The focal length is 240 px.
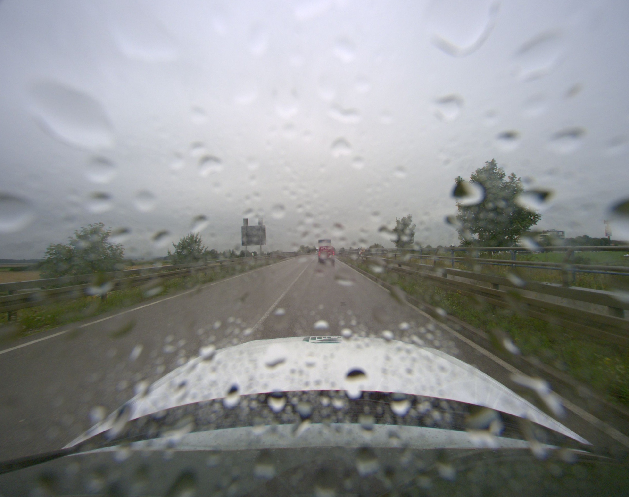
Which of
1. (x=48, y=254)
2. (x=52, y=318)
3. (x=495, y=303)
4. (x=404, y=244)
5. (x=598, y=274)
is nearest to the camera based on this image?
(x=495, y=303)

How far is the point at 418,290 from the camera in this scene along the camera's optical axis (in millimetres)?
6723

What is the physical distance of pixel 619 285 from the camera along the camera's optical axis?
21.3 ft

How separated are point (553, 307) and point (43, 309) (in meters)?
10.2

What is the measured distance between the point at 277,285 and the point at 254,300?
2933 millimetres

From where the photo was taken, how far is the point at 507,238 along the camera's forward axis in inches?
553

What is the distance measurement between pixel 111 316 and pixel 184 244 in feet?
73.2

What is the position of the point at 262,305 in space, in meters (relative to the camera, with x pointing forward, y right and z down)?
(6.37, -1.52, 1.55)

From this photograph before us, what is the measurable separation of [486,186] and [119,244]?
21063 mm

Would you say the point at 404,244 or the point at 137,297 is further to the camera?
the point at 404,244

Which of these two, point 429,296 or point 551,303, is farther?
point 429,296

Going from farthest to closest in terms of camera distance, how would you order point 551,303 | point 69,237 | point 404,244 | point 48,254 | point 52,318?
point 404,244 → point 69,237 → point 48,254 → point 52,318 → point 551,303

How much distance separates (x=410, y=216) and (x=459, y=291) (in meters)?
30.4

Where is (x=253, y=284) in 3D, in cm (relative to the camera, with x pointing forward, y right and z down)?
(1038, -287, 162)

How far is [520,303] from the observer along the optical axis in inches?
156

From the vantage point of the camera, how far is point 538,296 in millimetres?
3804

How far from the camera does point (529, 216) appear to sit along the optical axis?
12887 millimetres

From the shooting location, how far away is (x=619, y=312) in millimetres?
2892

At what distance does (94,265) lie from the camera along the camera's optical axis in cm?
1181

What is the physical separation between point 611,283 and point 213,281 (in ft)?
45.6

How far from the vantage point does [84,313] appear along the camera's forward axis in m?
5.98

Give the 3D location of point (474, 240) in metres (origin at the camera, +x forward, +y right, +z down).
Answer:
(15.08, 10.00, -0.43)

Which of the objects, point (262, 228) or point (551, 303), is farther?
point (262, 228)
